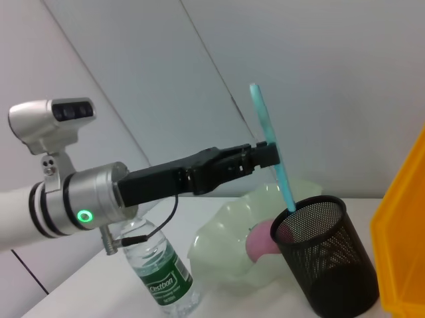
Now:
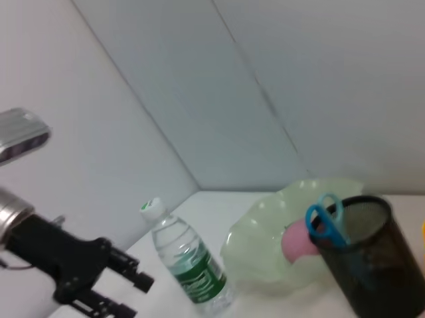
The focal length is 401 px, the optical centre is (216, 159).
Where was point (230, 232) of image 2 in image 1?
[198, 235]
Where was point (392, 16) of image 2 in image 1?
[347, 28]
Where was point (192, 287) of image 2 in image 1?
[159, 289]
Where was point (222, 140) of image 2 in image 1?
[191, 146]
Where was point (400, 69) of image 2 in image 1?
[355, 79]
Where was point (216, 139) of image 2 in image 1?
[184, 145]
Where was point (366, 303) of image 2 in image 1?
[323, 296]
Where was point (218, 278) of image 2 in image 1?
[185, 279]
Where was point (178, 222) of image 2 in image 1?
[146, 224]
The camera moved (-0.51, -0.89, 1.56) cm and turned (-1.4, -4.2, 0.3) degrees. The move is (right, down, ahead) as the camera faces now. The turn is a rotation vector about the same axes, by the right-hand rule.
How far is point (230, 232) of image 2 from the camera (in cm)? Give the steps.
In image 1: (198, 235)
Lens distortion: small
Corrected for the turn = (198, 235) rotated by (1.4, 4.2, -0.3) degrees = (228, 225)
Shift in y = 225 - 232 = -7 px, too small to triangulate
Depth: about 61.1 cm
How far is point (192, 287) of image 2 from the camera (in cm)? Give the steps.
In image 1: (159, 289)
Lens distortion: small
Corrected for the turn = (159, 289) rotated by (1.4, 4.2, -0.3) degrees = (190, 278)
Shift in y = 278 - 287 = -9 px, too small to triangulate
Depth: about 53.1 cm
